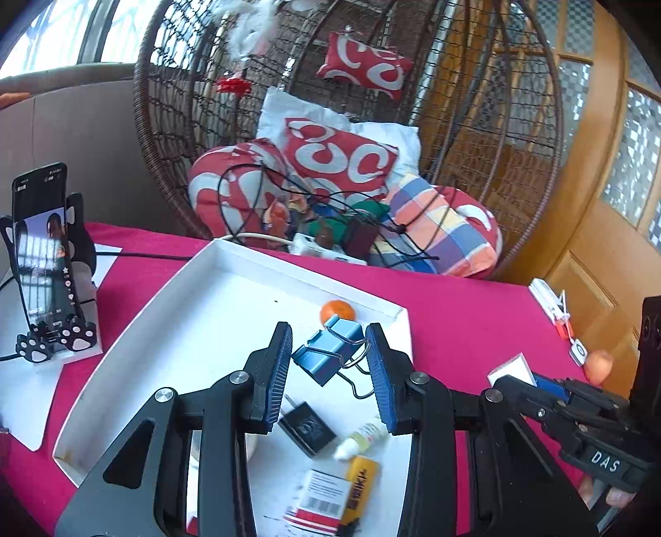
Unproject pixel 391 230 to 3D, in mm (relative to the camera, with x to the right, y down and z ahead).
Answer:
(165, -100, 631)

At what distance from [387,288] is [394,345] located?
124 mm

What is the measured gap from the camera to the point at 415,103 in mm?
801

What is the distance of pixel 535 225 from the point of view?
1.601 ft

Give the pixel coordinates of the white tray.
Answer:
(165, 314)

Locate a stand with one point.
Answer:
(84, 242)

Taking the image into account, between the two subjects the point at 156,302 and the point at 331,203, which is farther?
the point at 331,203

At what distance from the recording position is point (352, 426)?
20.3 centimetres

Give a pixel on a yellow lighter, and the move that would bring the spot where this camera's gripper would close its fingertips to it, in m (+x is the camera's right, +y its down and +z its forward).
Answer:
(362,481), offset (0.028, 0.136, 0.020)

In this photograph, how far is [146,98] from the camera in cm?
23.9

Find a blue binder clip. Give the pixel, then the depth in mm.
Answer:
(326, 351), 115 mm

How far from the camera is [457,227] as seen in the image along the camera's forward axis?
51.2 centimetres

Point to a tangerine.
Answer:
(337, 311)

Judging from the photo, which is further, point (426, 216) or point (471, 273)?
point (426, 216)

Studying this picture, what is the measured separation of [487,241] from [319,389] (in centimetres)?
45.7

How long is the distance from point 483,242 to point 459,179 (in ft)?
1.268

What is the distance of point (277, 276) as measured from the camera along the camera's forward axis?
0.302 meters

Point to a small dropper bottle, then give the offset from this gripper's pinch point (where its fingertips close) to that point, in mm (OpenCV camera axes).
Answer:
(362, 440), offset (29, 108, 46)

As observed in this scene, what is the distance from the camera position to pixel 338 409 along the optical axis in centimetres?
21.4

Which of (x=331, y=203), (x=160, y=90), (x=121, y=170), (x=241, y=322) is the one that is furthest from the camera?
(x=331, y=203)

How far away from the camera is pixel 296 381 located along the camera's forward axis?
22.6 centimetres

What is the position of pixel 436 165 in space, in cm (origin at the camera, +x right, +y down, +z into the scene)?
(38.8, -37.3, 79.0)

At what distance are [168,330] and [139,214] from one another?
19.99 inches
